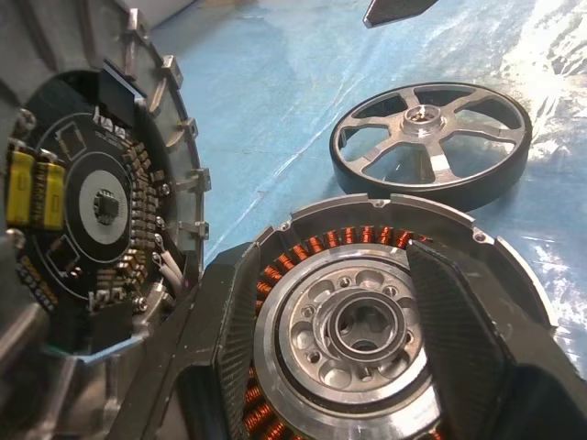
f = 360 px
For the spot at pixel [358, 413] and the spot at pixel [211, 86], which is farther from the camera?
spot at pixel [211, 86]
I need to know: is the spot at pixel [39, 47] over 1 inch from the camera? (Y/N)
Y
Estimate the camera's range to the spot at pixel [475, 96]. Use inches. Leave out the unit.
6.5
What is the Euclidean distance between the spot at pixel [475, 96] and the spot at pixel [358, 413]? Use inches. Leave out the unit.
5.9
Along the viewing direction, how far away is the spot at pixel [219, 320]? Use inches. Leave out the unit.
2.9
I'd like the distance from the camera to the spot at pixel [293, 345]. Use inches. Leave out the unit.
3.8
